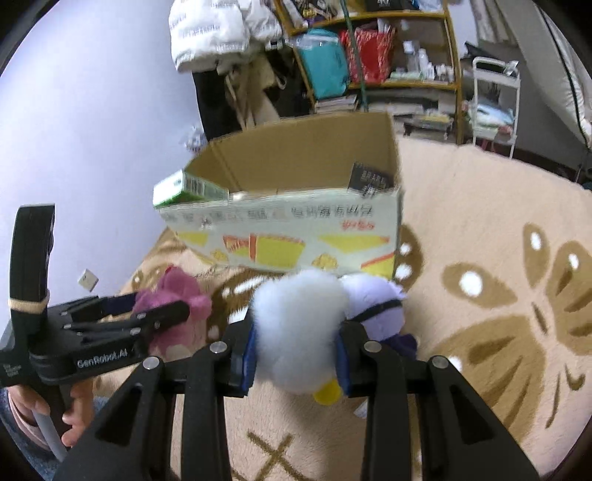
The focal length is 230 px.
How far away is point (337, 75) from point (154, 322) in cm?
102.8

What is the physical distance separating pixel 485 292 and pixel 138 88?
4.570 ft

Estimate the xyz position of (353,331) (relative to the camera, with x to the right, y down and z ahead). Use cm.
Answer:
(2.5, 3.6, 9.0)

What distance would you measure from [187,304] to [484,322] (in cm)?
26.7

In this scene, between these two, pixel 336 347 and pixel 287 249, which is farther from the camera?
pixel 287 249

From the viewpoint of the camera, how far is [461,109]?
623 mm

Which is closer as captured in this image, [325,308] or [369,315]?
[325,308]

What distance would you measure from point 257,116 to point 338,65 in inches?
18.07

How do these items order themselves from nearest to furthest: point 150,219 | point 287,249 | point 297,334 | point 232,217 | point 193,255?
point 297,334, point 232,217, point 287,249, point 193,255, point 150,219

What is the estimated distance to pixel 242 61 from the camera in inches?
29.80

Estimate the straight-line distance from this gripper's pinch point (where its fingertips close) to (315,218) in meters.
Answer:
0.07

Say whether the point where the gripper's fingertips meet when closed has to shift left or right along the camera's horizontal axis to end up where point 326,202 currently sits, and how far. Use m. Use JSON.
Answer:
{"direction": "right", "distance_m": 0.019}

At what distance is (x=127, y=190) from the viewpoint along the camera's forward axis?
34.58 inches

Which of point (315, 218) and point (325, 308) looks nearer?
point (325, 308)

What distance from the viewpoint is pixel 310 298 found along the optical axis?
0.324 feet

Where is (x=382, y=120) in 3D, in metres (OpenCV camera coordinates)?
(0.095, -0.137, 0.209)

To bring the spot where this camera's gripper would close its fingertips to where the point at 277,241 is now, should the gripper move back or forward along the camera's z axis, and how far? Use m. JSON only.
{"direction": "forward", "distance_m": 0.070}

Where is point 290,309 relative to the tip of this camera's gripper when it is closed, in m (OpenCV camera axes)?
(-0.003, -0.009, -0.033)

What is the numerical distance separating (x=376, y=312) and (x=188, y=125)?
4.246ft

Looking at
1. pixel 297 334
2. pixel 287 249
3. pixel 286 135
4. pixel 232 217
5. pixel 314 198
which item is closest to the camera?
pixel 297 334

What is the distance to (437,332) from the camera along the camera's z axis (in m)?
0.16

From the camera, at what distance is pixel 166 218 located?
0.22m

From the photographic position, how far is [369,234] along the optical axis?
0.525 ft

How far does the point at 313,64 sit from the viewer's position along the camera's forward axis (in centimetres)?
72.5

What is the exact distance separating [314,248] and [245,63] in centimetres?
105.1

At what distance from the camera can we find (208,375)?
6.0cm

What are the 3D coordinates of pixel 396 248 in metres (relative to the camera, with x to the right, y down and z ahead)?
(0.079, 0.002, 0.166)
